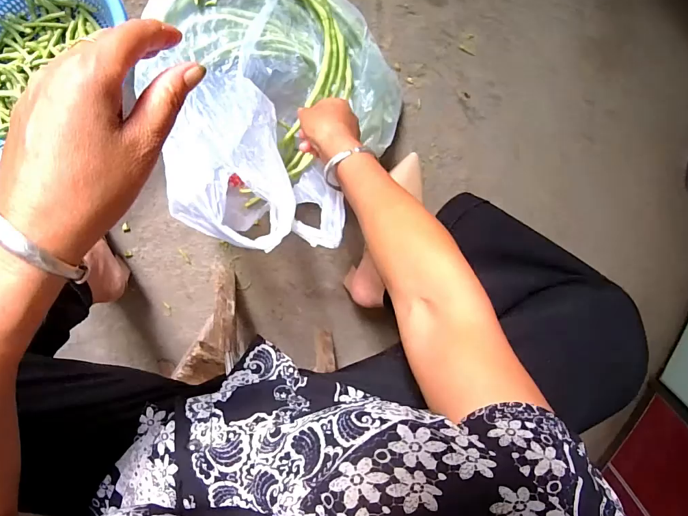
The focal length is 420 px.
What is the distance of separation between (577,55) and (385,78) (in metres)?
0.486

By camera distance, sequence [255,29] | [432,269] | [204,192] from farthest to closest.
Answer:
[255,29] > [204,192] > [432,269]

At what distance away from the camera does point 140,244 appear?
0.568 metres

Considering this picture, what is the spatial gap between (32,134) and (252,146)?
318mm

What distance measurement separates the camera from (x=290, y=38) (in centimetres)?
48.3

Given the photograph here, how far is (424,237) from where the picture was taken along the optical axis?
0.325m

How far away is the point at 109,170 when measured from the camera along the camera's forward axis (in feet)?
0.452

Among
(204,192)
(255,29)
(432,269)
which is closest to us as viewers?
(432,269)

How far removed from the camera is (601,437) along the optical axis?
1.313 m

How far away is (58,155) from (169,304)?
1.755 ft

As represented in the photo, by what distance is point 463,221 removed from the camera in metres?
0.500

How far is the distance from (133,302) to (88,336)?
10.6 centimetres

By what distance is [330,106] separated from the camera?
45.4cm

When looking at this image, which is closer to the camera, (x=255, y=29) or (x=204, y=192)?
(x=204, y=192)

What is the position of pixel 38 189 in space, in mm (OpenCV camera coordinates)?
(-108, -27, 120)

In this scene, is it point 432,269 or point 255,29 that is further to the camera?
point 255,29

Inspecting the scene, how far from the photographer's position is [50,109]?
0.121 m

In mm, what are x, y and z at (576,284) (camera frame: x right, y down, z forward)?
(226, 21, 358)

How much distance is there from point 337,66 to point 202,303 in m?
0.412

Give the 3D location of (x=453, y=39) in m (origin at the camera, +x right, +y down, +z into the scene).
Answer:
(0.192, -0.351, 0.604)

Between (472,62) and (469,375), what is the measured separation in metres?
0.578

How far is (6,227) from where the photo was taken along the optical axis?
0.117 metres
